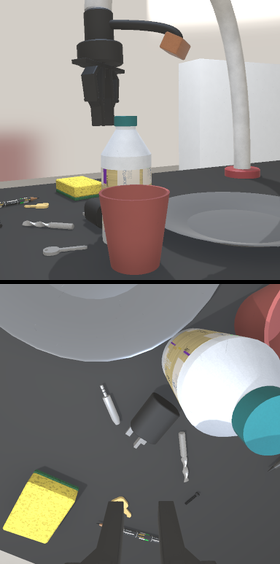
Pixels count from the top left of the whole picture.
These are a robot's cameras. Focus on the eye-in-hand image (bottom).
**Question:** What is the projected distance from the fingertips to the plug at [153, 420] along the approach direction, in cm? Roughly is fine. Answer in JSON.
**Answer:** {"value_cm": 11}

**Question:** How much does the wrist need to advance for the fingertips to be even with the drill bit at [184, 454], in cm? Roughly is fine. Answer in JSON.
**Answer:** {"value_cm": 14}

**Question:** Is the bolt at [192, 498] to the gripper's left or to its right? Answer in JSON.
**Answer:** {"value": "right"}

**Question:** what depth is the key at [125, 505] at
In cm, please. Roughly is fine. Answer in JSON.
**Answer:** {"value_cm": 33}

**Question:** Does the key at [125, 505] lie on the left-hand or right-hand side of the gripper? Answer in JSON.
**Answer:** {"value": "left"}

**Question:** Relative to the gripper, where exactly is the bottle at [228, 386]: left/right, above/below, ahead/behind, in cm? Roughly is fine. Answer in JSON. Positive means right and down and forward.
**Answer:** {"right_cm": 5, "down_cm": -8, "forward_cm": 1}

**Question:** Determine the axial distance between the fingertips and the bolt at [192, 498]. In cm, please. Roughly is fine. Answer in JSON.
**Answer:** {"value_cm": 14}

